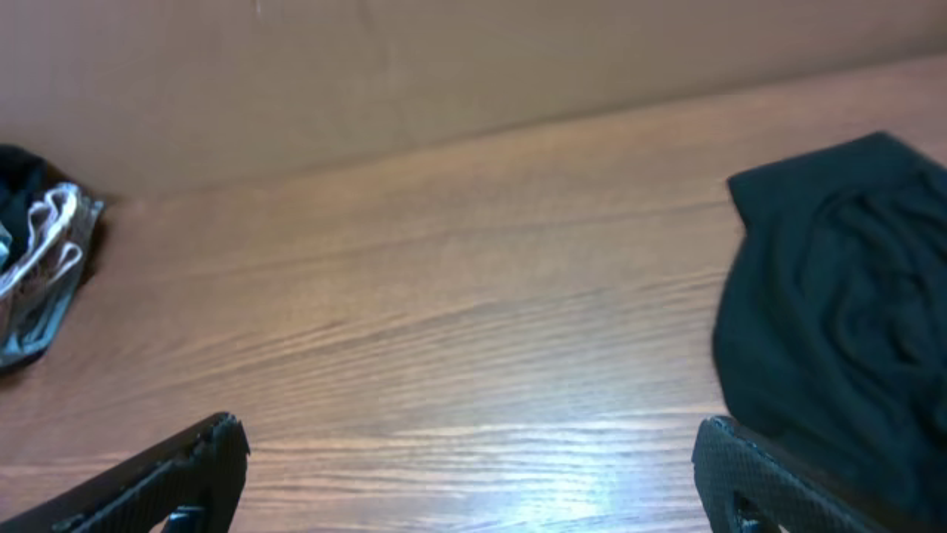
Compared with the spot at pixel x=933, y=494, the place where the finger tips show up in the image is higher.
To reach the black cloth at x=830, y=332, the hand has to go right.
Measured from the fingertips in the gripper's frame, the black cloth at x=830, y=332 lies 28.3 cm to the right, 13.3 cm down and 24.8 cm forward.
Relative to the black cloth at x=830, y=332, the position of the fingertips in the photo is lower.
